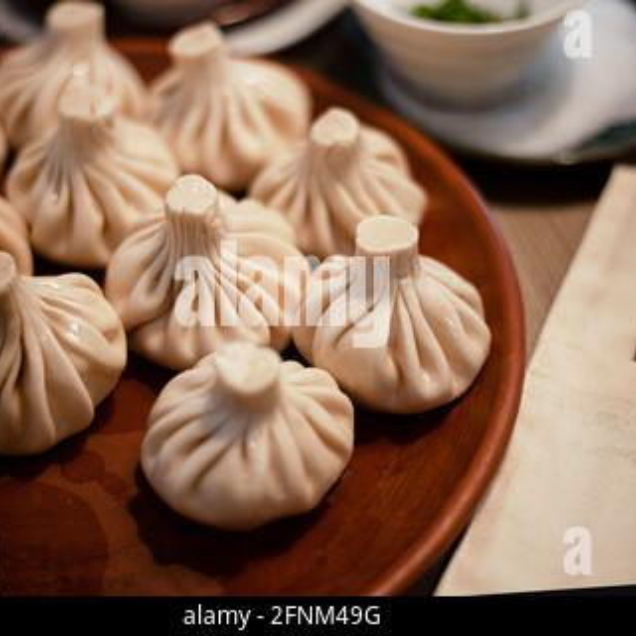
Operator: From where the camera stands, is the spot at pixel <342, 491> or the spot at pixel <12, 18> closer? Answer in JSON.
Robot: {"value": "spot at pixel <342, 491>"}
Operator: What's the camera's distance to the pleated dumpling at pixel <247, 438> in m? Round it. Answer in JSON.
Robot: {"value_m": 0.51}
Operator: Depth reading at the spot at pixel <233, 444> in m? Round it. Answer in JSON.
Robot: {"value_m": 0.51}
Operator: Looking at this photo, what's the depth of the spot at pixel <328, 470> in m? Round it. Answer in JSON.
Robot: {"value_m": 0.52}
